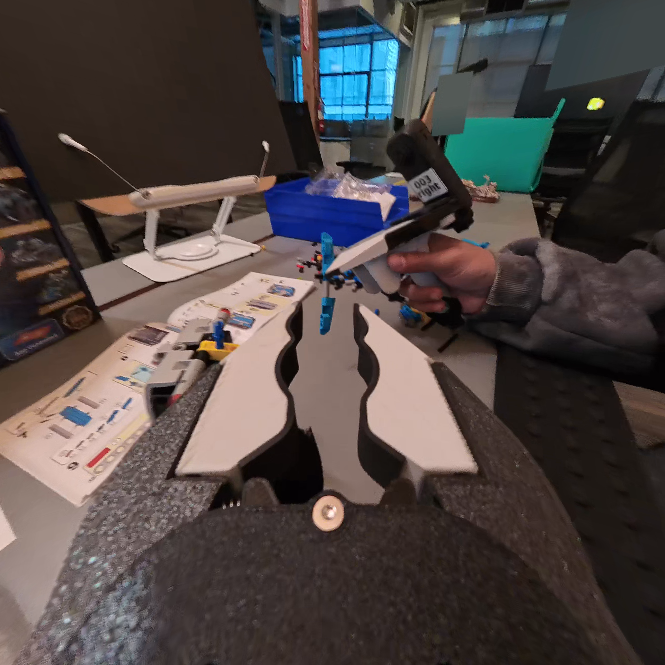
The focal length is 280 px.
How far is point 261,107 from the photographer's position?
0.523 meters

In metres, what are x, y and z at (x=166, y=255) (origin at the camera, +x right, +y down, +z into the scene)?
(-0.325, -0.150, 0.546)

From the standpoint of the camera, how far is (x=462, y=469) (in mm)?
63

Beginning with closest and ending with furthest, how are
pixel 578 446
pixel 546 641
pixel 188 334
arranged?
1. pixel 546 641
2. pixel 188 334
3. pixel 578 446

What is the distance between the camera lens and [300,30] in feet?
11.341

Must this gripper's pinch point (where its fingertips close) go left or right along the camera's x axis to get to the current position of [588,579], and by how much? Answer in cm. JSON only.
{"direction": "right", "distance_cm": 4.3}

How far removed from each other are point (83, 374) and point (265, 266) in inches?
12.77

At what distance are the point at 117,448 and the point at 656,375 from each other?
492mm

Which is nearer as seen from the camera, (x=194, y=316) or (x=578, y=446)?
(x=578, y=446)

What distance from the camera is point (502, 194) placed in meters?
1.204

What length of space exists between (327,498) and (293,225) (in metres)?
0.661

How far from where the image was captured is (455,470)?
0.063m

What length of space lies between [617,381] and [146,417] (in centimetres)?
46.1

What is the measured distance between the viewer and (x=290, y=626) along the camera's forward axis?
0.039 meters

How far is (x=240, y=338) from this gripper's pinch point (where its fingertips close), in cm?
20.9

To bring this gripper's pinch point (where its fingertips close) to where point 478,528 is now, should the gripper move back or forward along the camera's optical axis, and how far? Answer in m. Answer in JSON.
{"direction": "back", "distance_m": 0.100}

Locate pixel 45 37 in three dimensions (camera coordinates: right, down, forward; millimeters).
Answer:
(-326, -335, 317)

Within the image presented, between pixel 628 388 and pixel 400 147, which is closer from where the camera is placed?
pixel 400 147

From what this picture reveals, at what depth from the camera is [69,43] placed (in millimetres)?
331

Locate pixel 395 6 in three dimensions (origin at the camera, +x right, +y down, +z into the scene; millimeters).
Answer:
(1088, -5670, 4856)

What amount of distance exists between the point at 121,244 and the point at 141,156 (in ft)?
8.776

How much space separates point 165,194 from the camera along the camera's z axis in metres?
0.396

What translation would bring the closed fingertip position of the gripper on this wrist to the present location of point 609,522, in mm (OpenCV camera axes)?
(167, 129, 16)

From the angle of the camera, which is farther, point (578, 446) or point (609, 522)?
point (578, 446)

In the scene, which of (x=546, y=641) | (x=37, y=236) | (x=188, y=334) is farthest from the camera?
(x=37, y=236)

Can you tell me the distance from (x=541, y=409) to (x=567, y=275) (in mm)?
145

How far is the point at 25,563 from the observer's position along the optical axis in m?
0.166
